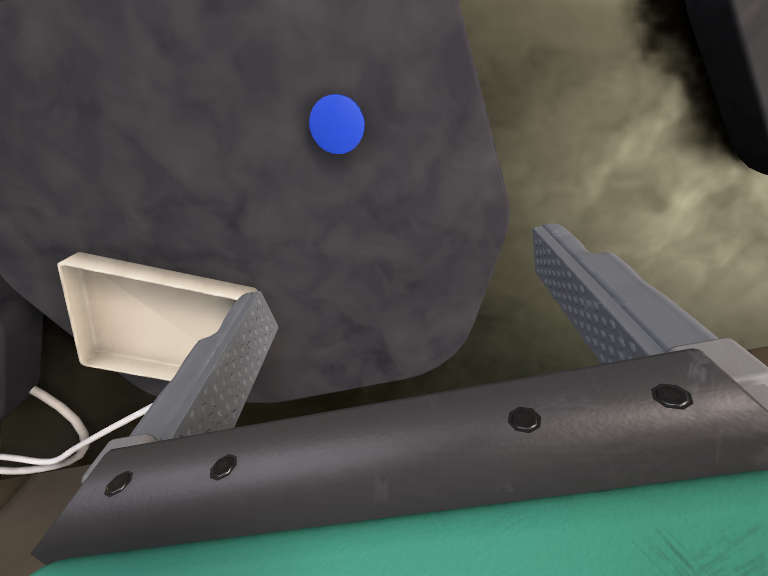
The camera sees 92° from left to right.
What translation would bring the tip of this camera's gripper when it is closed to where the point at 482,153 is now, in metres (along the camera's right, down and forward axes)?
(0.079, -0.111, 0.160)

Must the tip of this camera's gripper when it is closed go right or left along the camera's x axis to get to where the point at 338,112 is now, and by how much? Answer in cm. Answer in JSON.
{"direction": "left", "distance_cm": 4.0}

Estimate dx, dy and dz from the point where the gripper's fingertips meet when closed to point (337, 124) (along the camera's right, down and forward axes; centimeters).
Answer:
(-4.2, -12.8, 14.3)

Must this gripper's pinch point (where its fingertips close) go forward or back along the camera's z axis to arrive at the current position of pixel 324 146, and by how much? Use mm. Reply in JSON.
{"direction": "forward", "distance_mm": 151}

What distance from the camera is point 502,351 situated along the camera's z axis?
0.504m

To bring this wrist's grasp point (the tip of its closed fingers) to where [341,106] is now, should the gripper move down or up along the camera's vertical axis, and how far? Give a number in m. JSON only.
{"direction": "up", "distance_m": 0.139}

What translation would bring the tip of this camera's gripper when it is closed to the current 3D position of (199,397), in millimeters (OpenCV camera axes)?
(-57, 34, -47)

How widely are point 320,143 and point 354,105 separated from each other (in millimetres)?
40

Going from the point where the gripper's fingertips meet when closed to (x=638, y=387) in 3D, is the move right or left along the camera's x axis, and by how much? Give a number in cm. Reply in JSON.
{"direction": "right", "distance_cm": 3.4}

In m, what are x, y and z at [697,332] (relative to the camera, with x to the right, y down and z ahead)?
(0.065, 0.009, 0.077)

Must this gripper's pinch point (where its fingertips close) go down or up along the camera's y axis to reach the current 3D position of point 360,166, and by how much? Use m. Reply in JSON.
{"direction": "up", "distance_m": 0.102}

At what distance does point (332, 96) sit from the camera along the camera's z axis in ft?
0.938

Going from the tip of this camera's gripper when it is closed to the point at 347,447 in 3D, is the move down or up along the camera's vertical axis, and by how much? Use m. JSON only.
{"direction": "down", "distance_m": 0.029}

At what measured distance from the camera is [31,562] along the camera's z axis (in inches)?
50.36

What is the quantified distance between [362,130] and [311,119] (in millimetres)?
41

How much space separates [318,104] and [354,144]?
1.57 inches

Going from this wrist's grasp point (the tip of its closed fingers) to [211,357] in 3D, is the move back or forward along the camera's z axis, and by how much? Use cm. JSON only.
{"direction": "back", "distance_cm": 3.3}

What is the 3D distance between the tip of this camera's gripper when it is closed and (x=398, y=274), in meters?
0.218

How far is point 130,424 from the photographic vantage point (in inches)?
23.29

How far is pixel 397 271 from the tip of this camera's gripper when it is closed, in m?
0.217
